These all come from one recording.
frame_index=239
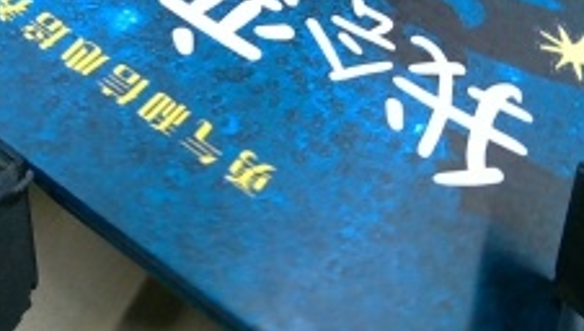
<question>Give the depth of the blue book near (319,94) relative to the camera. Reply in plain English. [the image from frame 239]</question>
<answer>That's 10.0 cm.</answer>
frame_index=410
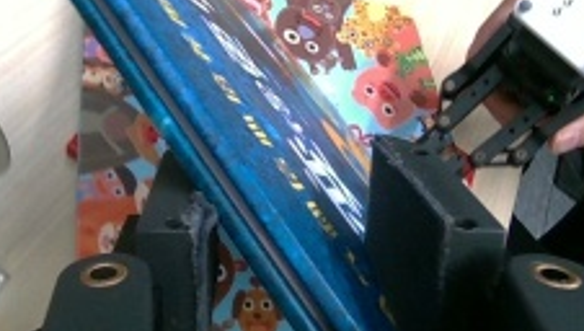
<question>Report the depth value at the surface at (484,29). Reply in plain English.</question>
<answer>Depth: 35.9 cm.</answer>
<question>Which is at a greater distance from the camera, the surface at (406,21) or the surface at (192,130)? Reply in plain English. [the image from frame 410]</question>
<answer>That's the surface at (406,21).</answer>
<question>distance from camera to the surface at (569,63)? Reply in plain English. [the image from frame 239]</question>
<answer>Estimated at 12.3 cm.</answer>
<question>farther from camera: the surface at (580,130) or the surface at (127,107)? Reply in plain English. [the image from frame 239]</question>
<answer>the surface at (580,130)</answer>
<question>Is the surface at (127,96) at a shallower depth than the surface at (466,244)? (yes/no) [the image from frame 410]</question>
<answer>No</answer>
